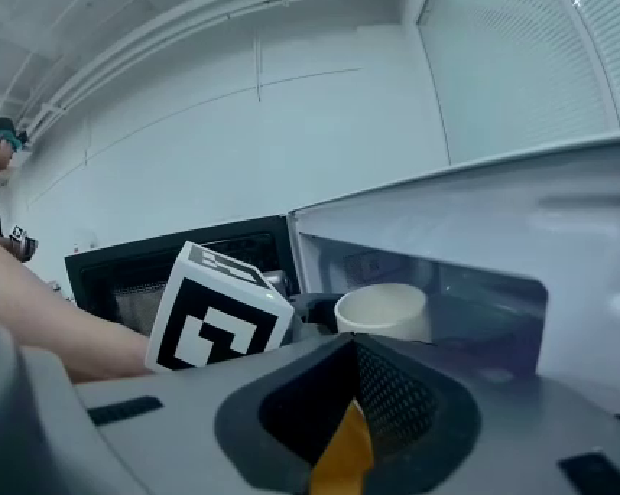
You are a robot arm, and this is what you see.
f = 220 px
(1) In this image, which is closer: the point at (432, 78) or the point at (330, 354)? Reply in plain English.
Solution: The nearer one is the point at (330, 354).
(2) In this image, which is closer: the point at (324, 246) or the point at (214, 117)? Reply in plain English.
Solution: The nearer one is the point at (324, 246).
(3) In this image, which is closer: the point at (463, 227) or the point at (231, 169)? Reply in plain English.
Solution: The nearer one is the point at (463, 227).
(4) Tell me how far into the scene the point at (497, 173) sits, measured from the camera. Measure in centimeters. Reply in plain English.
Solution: Looks like 4.1 cm.
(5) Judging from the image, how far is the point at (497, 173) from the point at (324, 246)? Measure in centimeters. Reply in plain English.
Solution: Best guess: 28.5 cm.
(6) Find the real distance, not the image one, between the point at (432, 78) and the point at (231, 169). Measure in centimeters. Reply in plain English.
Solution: 181.6 cm
